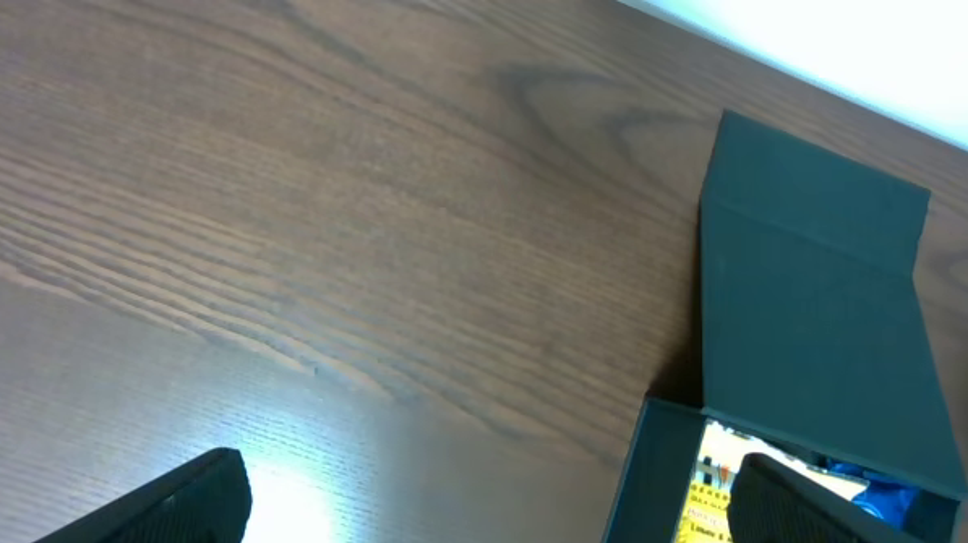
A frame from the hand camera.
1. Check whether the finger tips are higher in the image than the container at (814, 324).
no
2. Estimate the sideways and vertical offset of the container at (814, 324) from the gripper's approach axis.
right by 9.6 inches / down by 4.7 inches
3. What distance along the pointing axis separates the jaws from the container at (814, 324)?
about 10.5 inches
